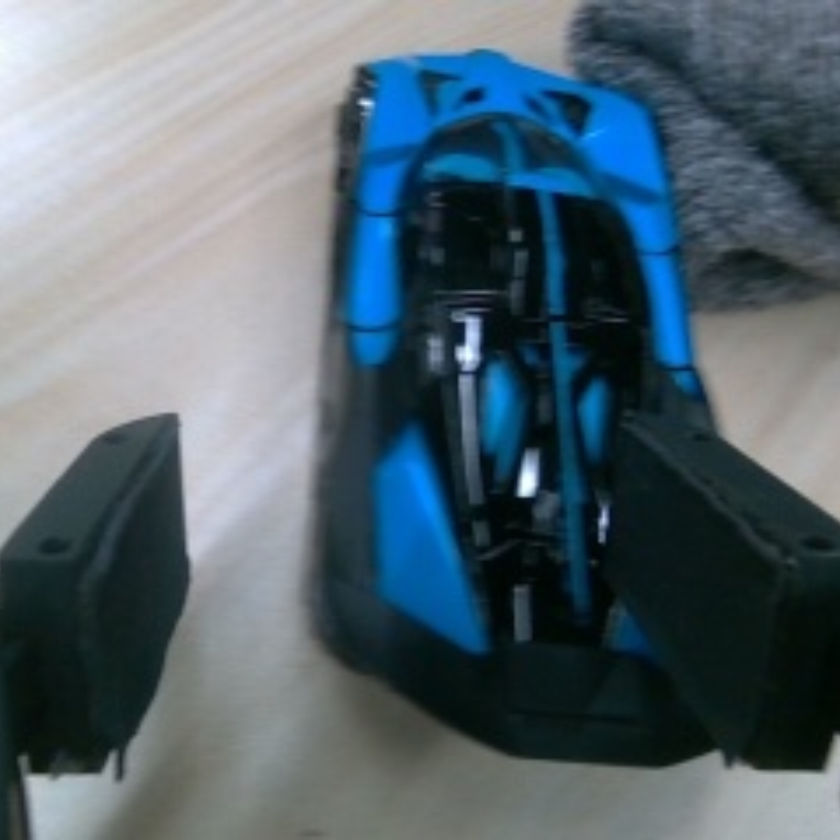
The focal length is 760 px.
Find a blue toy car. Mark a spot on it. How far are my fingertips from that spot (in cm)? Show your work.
Where the fingertips would meet: at (390, 470), depth ~ 11.4 cm
Blue toy car: at (509, 337), depth ~ 13.1 cm
Ahead = object depth - fingertip depth = 13.1 - 11.4 = 1.7 cm
Right of the fingertips ~ 2.2 cm
Down from the fingertips ~ -2.2 cm
Distance = sqrt(ahead**2 + right**2 + down**2) = sqrt(1.7**2 + 2.2**2 + (-2.2)**2) = 3.5 cm
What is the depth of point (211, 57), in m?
0.187
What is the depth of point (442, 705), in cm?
11.1
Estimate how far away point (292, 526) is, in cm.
13.4
